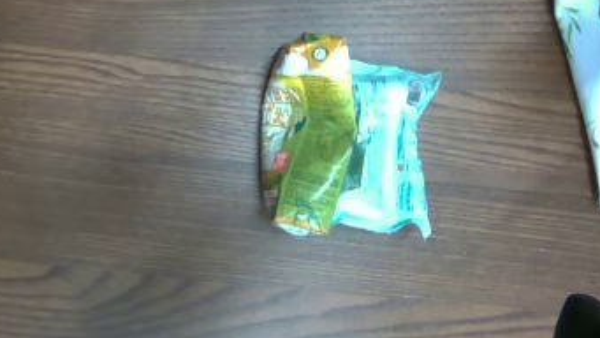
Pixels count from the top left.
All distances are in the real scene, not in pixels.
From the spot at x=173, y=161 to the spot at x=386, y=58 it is 18 cm.
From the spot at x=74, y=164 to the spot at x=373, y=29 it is 25 cm.
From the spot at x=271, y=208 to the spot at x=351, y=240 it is 8 cm.
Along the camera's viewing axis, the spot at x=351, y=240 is 45 cm out.
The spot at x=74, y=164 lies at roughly 42 cm from the camera.
